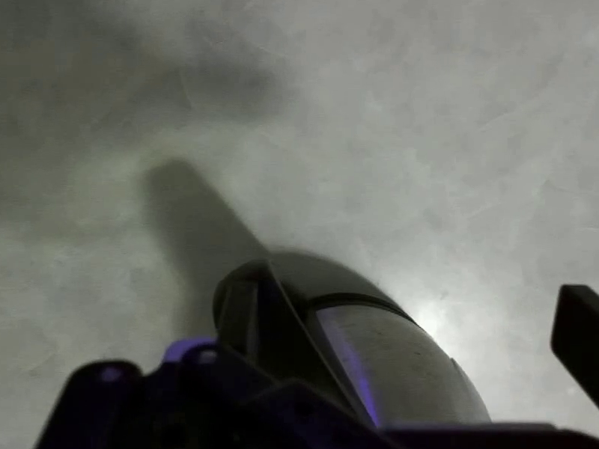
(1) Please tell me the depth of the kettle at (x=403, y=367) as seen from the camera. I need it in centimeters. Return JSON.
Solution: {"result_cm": 28.7}
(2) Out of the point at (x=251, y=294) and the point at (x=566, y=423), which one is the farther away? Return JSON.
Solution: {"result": "point at (x=566, y=423)"}
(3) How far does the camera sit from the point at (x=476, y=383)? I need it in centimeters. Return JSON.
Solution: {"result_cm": 45.3}
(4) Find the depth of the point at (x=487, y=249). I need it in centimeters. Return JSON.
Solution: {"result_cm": 44.5}
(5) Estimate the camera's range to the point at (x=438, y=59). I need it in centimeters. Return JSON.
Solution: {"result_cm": 43.5}
